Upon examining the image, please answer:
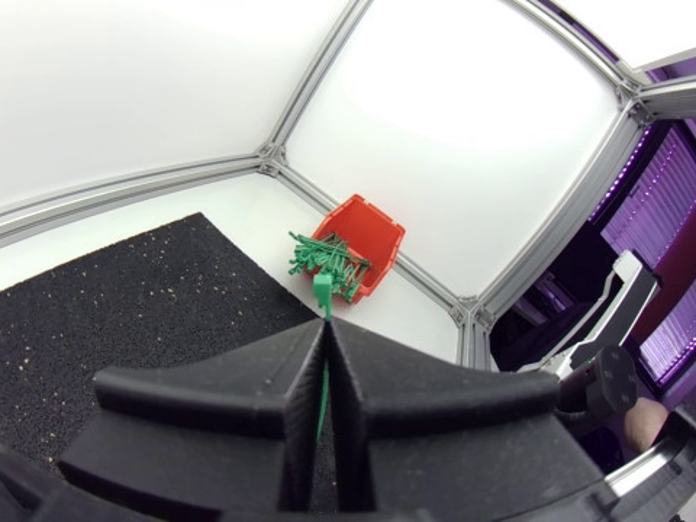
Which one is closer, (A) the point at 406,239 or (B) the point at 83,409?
(B) the point at 83,409

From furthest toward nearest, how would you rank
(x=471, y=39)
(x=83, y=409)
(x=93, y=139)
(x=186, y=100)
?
(x=471, y=39), (x=186, y=100), (x=93, y=139), (x=83, y=409)

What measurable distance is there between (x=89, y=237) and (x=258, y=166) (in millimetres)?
530

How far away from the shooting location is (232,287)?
475 millimetres

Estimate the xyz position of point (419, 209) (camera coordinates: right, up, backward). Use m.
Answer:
(0.184, 0.129, -0.816)

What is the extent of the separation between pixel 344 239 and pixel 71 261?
1.880ft

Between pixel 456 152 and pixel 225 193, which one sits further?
pixel 456 152

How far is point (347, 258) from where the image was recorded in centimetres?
67.4

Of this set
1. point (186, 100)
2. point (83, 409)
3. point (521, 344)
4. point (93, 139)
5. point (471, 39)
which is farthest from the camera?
point (521, 344)

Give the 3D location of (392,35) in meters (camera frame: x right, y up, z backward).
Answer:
(0.120, 0.553, -0.670)

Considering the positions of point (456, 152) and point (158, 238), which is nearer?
point (158, 238)

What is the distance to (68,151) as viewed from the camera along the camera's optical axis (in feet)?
1.07

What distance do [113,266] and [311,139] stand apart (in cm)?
62.3

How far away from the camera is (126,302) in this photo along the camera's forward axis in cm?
34.0

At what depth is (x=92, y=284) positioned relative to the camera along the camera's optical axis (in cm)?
31.9

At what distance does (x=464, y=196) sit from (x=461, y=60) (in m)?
0.34

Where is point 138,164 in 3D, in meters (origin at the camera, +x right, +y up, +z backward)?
(-0.374, 0.168, -0.484)

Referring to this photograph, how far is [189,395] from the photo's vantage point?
3.8 centimetres

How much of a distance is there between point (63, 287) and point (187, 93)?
0.39m

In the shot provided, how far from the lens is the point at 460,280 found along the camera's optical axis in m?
0.85

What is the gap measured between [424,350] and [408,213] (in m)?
0.35

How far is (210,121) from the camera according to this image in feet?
1.93

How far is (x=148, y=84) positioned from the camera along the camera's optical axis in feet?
1.26
